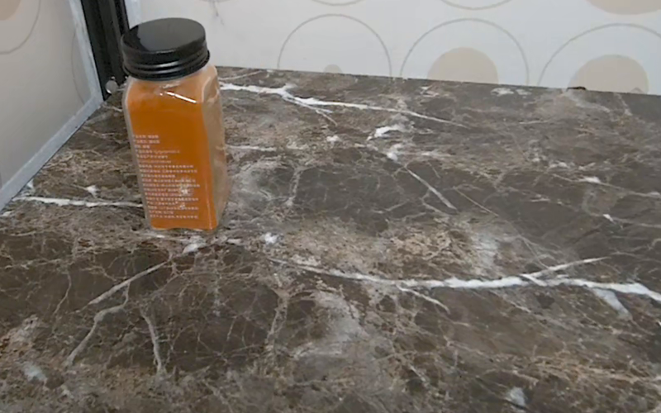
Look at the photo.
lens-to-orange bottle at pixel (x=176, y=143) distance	27.1 centimetres
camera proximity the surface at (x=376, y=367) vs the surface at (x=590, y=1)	the surface at (x=376, y=367)
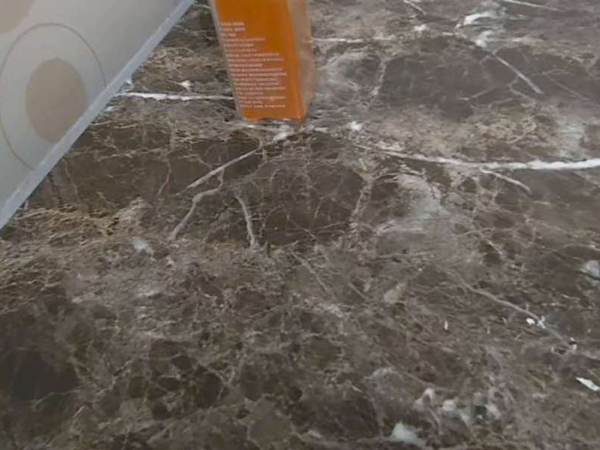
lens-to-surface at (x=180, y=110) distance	32.1 centimetres
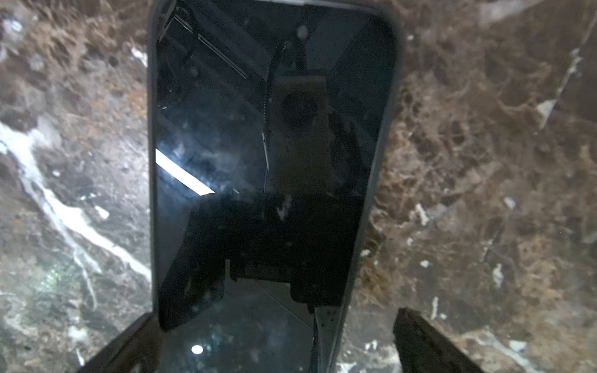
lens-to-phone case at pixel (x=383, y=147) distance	9.0 centimetres
